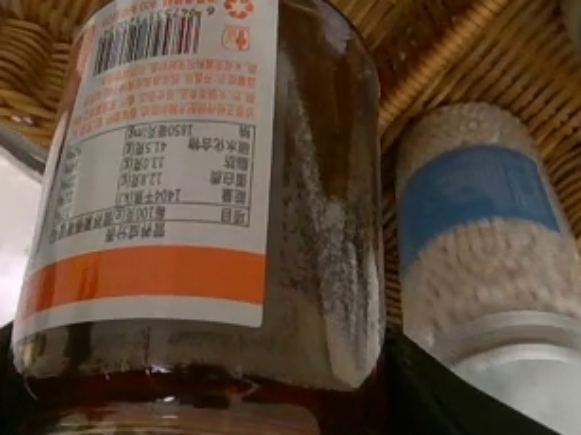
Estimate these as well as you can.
Given the spot at (x=510, y=286) and the spot at (x=69, y=201), return the one closer to the camera. Tell me briefly. The spot at (x=69, y=201), it seems.
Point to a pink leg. I don't see the pink leg anywhere in the frame.
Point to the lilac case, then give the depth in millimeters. I'd need a view that shows the lilac case, and this one doesn't.
